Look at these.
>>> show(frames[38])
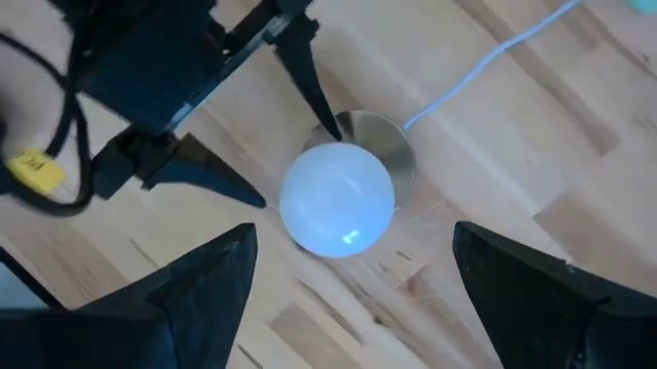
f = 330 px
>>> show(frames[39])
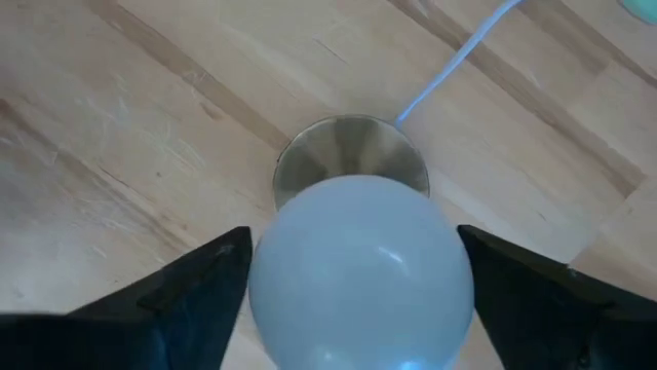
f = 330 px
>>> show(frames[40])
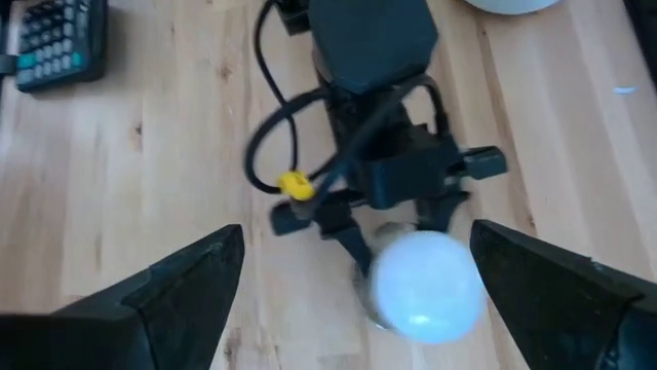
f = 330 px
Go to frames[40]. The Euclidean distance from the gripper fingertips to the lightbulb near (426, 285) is eight centimetres.
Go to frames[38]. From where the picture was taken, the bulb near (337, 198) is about seventeen centimetres away.
